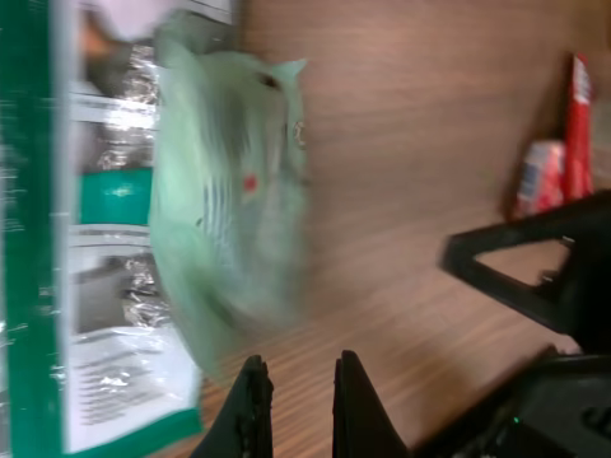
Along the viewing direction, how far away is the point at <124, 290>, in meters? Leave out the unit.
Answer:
0.170
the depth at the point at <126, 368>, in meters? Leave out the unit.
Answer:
0.183
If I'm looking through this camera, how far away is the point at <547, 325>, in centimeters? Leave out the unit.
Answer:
17.9
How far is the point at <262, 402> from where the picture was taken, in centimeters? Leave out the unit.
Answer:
7.2
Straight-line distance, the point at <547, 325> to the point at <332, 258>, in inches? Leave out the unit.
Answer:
4.6
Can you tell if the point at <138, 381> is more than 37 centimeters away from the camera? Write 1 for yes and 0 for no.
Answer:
0
